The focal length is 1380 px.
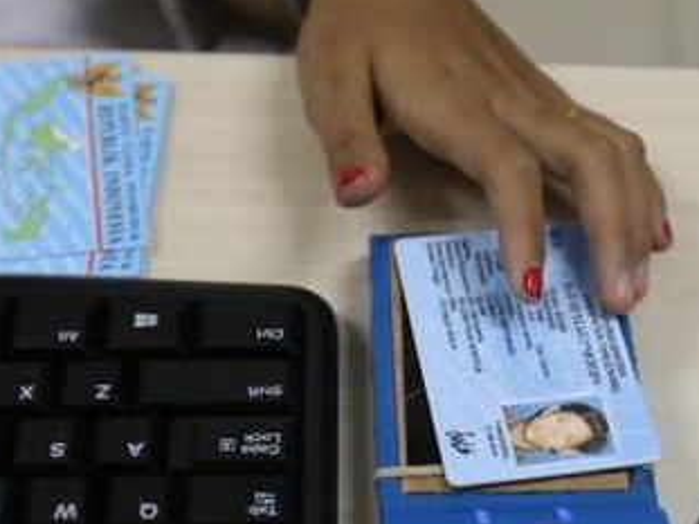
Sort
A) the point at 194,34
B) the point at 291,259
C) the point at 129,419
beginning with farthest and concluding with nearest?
the point at 194,34
the point at 291,259
the point at 129,419

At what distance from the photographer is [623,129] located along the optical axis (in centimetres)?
52

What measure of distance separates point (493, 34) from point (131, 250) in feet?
0.55

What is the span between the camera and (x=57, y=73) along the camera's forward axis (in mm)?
557

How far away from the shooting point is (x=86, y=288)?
44cm

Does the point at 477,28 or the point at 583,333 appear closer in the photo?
the point at 583,333

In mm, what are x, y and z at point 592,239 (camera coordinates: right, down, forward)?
(81, -7, 459)

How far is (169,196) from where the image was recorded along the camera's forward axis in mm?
521

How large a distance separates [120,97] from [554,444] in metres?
0.23

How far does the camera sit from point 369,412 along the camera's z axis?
46 centimetres

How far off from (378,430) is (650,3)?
0.71 meters

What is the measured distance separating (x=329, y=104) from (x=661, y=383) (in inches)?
6.3

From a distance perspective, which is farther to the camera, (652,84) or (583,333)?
(652,84)

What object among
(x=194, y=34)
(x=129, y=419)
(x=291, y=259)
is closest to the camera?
(x=129, y=419)

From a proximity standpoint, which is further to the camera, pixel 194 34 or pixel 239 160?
pixel 194 34

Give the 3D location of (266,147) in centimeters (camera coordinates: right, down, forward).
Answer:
(-3, -4, 54)

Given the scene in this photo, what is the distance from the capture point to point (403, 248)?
1.55ft

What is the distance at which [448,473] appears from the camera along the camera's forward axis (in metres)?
0.40

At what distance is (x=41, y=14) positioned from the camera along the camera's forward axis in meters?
0.74

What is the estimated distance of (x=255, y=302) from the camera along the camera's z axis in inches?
17.3

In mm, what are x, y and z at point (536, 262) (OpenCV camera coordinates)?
(62, 0, 456)

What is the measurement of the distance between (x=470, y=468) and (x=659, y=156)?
0.18 meters

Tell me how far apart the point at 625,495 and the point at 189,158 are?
0.22 meters
